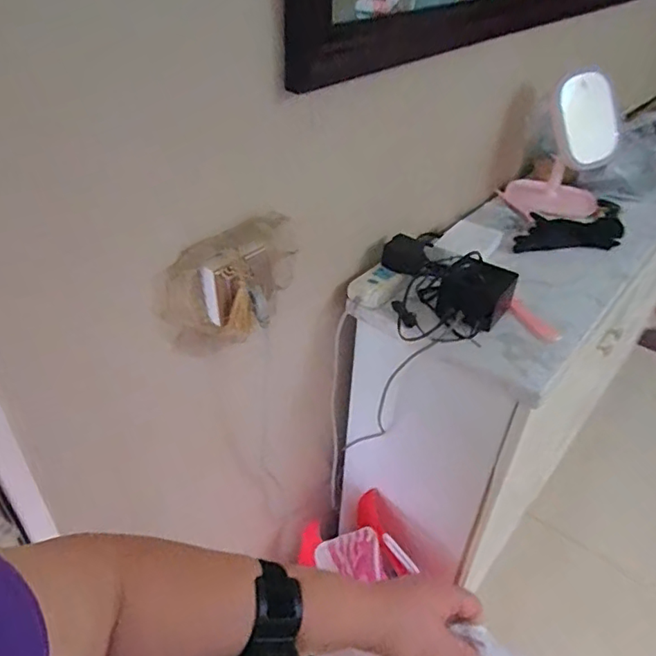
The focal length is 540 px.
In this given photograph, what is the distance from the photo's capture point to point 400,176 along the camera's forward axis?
85.3cm

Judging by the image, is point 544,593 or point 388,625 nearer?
point 388,625

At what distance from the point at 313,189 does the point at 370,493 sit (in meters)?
0.68

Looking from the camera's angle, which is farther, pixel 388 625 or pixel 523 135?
pixel 523 135

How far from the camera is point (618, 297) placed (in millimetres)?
941

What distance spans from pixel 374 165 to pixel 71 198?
0.42 m

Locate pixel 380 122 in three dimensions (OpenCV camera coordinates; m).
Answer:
(0.072, -0.286, 0.741)

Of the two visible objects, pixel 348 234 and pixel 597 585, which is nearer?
pixel 348 234

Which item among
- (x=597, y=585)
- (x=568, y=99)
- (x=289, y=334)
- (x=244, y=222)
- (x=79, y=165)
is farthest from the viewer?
(x=597, y=585)

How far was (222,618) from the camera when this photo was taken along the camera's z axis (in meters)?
0.39

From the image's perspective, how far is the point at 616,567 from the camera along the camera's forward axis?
139.2 cm

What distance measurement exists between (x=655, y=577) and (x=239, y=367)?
1180mm

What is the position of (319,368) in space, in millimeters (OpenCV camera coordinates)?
(-17, 74, 1000)

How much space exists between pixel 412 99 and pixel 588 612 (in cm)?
130.9

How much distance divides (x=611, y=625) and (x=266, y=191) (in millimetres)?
1364

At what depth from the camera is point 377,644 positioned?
0.42m

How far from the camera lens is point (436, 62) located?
0.82m

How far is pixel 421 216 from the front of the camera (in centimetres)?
97.0

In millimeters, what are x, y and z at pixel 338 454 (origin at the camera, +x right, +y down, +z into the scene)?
(22, 267, 1144)

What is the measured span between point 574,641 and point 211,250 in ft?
4.47

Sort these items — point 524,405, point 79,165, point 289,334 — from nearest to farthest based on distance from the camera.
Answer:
1. point 79,165
2. point 524,405
3. point 289,334

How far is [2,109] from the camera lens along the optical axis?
1.325ft

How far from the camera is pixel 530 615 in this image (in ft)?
4.71
